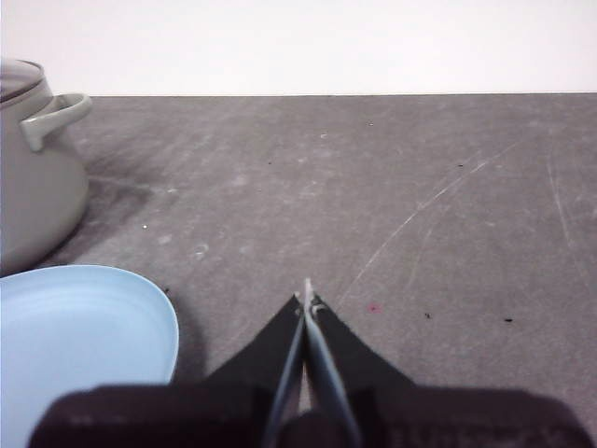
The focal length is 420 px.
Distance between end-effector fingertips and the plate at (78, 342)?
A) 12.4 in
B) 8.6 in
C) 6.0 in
B) 8.6 in
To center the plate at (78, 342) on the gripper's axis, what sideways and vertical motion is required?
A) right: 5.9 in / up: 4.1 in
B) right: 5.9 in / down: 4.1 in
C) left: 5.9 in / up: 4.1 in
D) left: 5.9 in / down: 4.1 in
D) left: 5.9 in / down: 4.1 in
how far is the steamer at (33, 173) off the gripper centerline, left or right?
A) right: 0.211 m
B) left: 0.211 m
B) left: 0.211 m
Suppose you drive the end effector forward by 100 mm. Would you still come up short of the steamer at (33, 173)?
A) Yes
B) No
A) Yes
